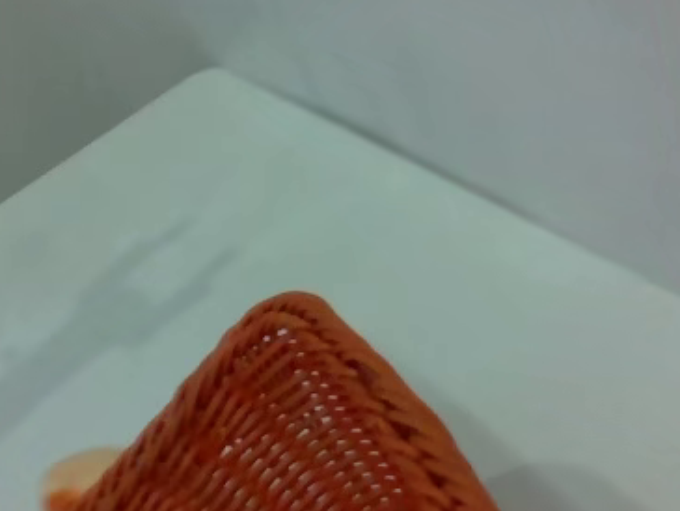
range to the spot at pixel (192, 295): 70 centimeters
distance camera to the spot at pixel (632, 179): 50 centimeters
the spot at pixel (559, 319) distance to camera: 56 centimeters
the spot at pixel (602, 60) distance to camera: 45 centimeters
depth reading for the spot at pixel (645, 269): 55 centimeters
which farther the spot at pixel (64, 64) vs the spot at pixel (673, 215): The spot at pixel (64, 64)
